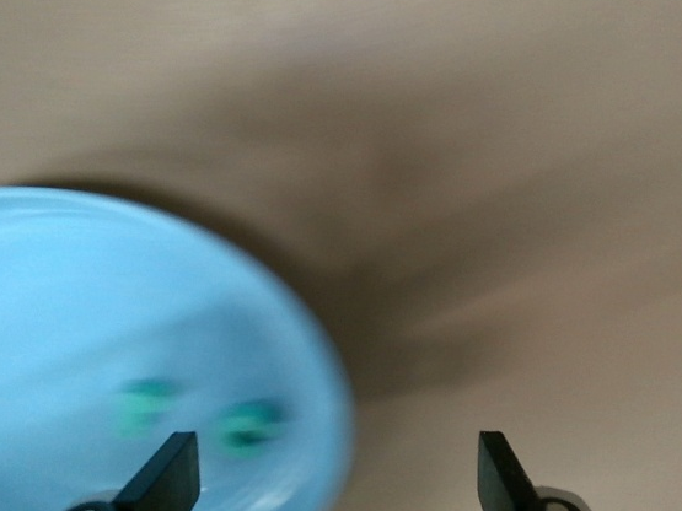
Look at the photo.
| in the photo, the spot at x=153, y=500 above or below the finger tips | below |
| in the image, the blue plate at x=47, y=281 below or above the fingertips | above |
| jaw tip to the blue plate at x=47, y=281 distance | 12.3 cm |
